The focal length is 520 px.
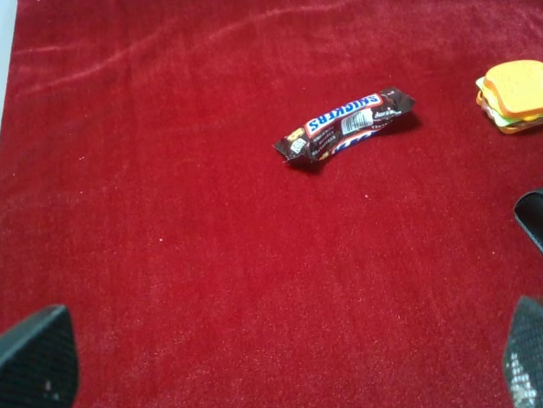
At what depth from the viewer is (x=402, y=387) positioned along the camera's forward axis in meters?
0.345

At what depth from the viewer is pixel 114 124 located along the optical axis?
486 millimetres

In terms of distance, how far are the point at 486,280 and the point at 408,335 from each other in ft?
0.237

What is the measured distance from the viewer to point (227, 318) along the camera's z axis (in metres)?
0.379

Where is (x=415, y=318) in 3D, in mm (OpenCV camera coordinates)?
(101, 80, 371)

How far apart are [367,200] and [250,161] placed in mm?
105

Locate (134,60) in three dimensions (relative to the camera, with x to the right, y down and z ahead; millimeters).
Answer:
(-136, -143, 530)

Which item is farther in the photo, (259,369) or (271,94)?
(271,94)

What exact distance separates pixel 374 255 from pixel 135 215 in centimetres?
19.4

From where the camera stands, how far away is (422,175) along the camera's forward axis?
1.426ft

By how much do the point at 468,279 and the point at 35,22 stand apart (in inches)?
19.97

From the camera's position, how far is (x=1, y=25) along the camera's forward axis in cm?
57.1

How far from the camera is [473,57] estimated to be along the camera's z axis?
502mm

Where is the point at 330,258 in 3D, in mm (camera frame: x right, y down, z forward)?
(45, 41, 400)

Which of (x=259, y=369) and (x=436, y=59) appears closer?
(x=259, y=369)

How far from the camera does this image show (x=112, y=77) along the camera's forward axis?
1.703 feet

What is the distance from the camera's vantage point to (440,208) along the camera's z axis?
16.41 inches

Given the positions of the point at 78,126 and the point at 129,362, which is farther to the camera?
the point at 78,126

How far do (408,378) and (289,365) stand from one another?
79mm

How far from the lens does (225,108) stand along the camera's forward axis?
19.22 inches

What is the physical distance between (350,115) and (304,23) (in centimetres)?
15.1
